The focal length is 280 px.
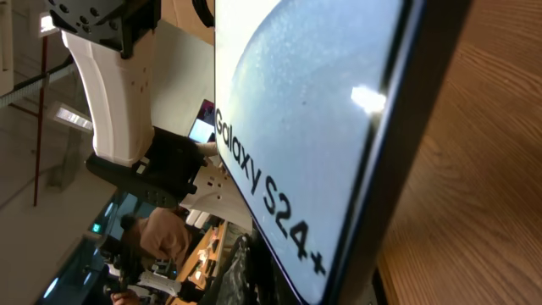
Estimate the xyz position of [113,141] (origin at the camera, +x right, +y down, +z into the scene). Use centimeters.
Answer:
(-18.5, -1.1, 32.7)

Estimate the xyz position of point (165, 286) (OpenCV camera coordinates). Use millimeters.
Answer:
(-538, 712, 1430)

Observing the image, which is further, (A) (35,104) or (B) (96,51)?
(A) (35,104)

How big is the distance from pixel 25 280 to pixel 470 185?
467.9cm

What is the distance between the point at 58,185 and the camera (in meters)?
4.004

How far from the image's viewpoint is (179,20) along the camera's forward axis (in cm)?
77.9

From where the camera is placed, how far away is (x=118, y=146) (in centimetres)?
33.3

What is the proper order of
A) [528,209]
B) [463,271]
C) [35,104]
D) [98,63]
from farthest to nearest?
[35,104] > [463,271] > [528,209] > [98,63]

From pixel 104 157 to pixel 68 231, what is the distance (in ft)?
14.905

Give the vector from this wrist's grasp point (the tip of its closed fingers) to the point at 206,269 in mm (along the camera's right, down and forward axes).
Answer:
(-374, 682, 1555)

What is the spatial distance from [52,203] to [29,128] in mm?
1212

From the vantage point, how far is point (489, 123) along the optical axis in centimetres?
42.1

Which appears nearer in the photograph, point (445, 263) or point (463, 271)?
point (463, 271)

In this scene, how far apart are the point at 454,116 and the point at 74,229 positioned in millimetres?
4814

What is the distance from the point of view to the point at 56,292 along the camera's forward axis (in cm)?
350.5

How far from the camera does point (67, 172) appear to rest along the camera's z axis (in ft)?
13.188

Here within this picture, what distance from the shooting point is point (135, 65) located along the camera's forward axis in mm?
254

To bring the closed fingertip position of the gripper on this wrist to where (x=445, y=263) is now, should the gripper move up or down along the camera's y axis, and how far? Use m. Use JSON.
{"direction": "down", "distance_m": 0.124}

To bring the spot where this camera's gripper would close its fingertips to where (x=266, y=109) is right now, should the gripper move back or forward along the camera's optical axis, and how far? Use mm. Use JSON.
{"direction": "back", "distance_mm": 35}

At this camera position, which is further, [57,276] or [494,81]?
[57,276]

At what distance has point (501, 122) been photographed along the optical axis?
403 millimetres

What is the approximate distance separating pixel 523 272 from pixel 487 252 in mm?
41

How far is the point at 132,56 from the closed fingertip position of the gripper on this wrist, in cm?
22.2

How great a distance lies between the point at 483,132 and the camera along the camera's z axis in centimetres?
42.3

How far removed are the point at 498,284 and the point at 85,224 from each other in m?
4.874

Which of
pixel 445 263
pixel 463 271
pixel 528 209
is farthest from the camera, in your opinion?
pixel 445 263

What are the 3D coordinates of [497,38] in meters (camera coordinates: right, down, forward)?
(0.404, -0.198, 0.478)
